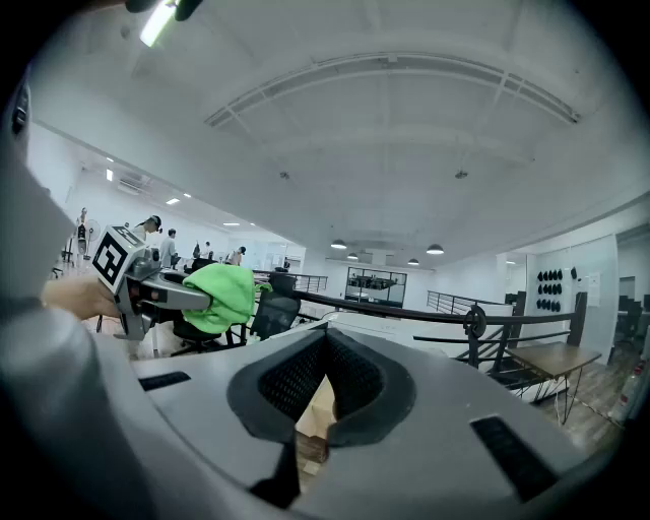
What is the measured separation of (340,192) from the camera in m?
4.304

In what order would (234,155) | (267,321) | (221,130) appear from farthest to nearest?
(234,155)
(221,130)
(267,321)

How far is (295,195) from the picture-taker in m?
4.562

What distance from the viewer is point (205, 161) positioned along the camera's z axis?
2.262 metres

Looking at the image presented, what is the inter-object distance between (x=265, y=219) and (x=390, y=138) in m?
3.713

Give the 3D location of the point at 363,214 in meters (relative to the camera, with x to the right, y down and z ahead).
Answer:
(1.344, -1.481, 5.367)

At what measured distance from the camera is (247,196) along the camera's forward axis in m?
3.412

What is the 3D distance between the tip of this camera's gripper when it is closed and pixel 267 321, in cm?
142.9

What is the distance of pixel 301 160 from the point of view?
10.537ft

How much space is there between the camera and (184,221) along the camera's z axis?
5.579 metres

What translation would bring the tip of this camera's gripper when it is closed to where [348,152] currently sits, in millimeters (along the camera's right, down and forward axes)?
(477, -2162, 2683)

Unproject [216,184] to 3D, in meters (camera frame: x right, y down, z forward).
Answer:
(-2.299, -1.507, 2.673)

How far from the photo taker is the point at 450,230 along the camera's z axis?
4.610m

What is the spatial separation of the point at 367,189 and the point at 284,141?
94.85 inches

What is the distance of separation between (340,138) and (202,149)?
2631 millimetres

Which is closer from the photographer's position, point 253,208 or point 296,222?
point 253,208

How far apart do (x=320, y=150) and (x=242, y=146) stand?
1674 millimetres

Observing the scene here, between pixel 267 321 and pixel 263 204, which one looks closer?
pixel 267 321

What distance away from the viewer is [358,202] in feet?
15.405

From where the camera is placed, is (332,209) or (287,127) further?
(332,209)

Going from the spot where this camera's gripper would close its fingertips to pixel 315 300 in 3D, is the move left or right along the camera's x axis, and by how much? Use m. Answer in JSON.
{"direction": "left", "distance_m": 0.095}

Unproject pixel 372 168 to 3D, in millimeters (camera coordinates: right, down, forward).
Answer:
(1039, -1968, 3101)

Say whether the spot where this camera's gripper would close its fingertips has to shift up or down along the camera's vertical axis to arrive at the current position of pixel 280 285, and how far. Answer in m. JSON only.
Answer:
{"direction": "down", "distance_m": 0.221}

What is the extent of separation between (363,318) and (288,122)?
124.20 inches

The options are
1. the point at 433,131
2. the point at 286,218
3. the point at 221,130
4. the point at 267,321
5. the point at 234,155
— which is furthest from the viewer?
the point at 286,218

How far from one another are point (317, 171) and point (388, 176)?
1.726 metres

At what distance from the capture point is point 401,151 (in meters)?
2.441
